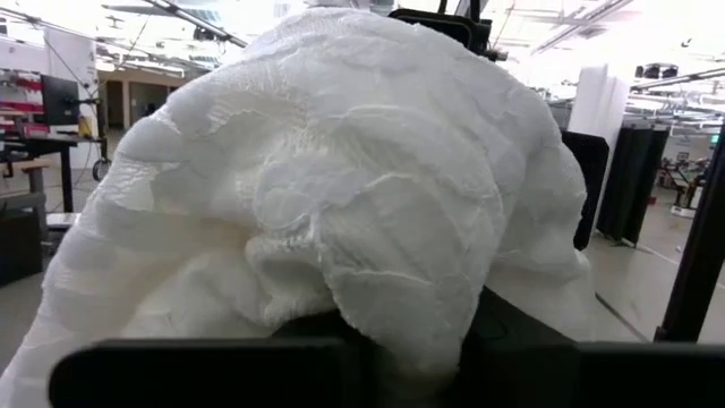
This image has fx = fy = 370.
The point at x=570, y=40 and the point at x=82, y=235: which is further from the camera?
the point at x=570, y=40

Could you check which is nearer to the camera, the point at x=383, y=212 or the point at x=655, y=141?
the point at x=383, y=212

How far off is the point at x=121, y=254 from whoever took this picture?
roughly 3.3 inches

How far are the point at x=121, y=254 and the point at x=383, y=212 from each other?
roughly 2.4 inches

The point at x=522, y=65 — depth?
roughly 193.3 inches

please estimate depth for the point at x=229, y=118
roughly 3.2 inches

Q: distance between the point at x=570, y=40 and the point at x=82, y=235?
roughly 223.9 inches

